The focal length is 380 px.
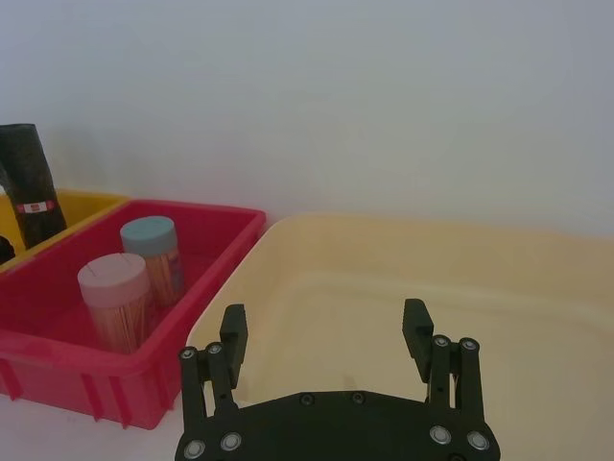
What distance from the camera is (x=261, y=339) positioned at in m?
0.336

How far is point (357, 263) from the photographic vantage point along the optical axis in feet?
1.317

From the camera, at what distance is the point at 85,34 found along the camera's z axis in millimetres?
377

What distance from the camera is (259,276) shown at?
0.342 meters

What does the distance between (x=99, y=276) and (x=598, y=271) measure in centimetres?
39.3

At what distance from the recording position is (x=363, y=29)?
0.327m

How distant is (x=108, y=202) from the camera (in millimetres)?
457

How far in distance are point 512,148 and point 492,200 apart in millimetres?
52

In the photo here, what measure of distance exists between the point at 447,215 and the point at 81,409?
1.170 ft

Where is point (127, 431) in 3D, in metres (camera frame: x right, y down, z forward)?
(-0.121, 0.137, 0.256)

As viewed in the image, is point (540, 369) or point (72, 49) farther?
point (72, 49)

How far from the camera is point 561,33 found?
30.1cm

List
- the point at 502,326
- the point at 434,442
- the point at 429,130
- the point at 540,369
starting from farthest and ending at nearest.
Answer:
the point at 429,130
the point at 502,326
the point at 540,369
the point at 434,442

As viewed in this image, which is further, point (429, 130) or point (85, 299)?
point (429, 130)

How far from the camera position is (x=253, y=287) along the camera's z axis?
33.0 cm

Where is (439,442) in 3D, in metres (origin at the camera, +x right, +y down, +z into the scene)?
(0.035, 0.055, 0.098)

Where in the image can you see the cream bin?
(384, 226)

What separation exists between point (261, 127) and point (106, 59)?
17.4cm
